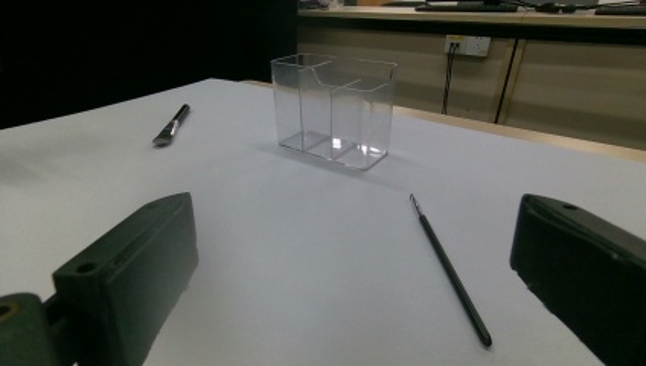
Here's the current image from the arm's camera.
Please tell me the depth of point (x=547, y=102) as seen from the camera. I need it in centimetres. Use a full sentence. In camera coordinates, point (x=547, y=102) has a depth of 132.8 cm.
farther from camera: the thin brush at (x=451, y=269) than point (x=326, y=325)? Yes
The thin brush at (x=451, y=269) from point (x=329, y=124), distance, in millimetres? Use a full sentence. The distance separating the thin brush at (x=451, y=269) and point (x=329, y=124) is roughly 190 mm.
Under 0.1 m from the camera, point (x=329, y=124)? No
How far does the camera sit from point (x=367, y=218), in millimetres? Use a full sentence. Point (x=367, y=218) is at a depth of 280 mm.
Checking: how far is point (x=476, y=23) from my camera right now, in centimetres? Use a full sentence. The distance from the camera to point (x=476, y=23) is 101.3 cm.
